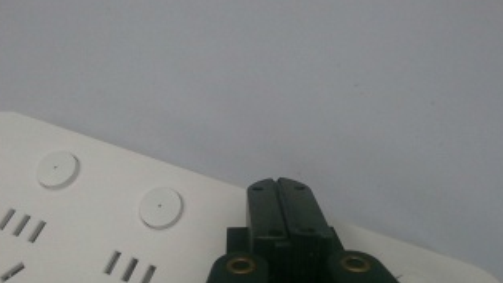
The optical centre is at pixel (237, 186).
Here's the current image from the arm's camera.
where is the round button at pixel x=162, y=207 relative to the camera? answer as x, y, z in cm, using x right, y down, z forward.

-2.5, 0.7, 11.5

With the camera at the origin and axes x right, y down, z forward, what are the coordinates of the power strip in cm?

-5.7, 1.5, 11.4

